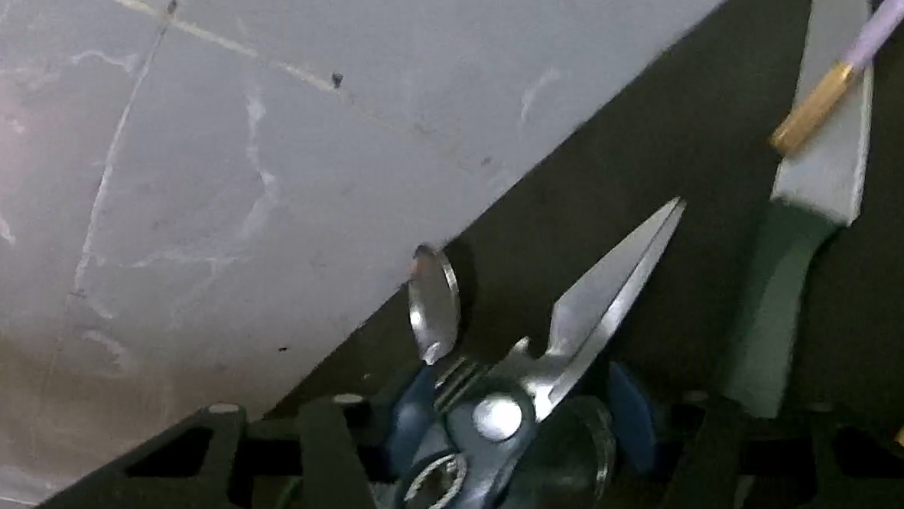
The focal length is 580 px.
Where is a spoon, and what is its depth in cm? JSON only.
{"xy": [435, 311], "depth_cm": 21.1}
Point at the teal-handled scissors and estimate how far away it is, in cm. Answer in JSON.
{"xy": [588, 318], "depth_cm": 15.6}
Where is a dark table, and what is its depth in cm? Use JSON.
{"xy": [661, 190], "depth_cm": 15.8}
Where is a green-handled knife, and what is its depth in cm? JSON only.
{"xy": [810, 196], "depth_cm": 12.6}
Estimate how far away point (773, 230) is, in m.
0.13
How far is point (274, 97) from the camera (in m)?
0.15
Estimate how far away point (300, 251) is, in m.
0.21
